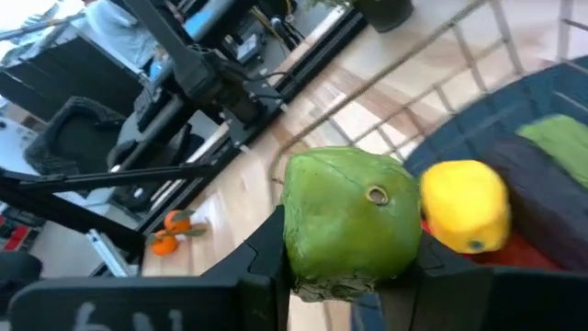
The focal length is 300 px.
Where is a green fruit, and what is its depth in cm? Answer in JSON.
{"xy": [350, 196], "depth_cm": 6.9}
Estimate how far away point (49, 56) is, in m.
3.040
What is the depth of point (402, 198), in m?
0.070
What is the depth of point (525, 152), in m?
0.189
